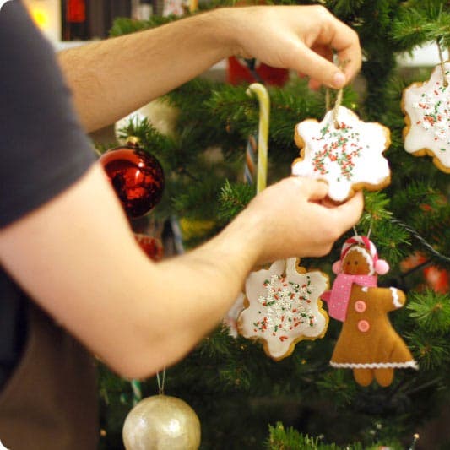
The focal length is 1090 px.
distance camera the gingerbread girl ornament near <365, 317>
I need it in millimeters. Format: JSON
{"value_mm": 964}
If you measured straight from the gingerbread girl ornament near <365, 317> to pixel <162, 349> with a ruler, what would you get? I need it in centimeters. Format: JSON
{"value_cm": 27.0}
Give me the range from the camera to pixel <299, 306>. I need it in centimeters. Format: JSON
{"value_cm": 98.0}
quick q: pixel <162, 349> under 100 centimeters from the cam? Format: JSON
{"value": true}
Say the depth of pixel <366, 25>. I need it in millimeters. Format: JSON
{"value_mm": 1040}
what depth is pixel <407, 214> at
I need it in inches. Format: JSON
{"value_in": 42.2}
